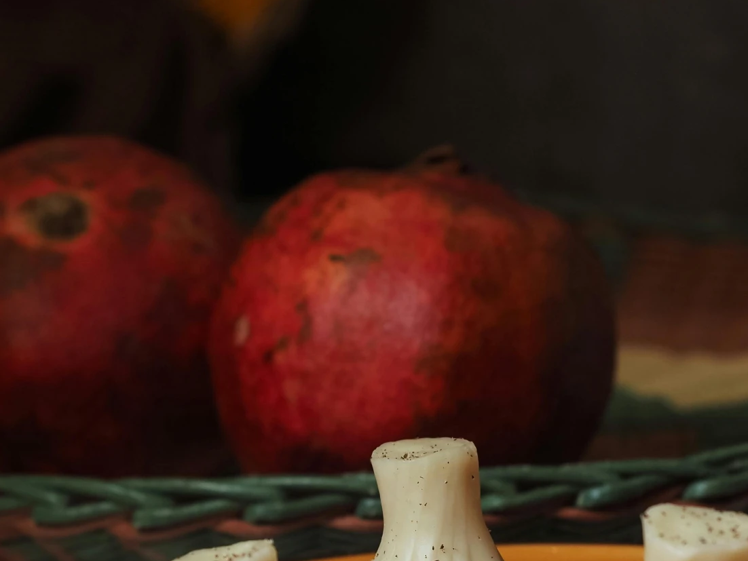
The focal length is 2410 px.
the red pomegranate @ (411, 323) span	10.3 centimetres
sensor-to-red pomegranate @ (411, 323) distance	61.0 centimetres
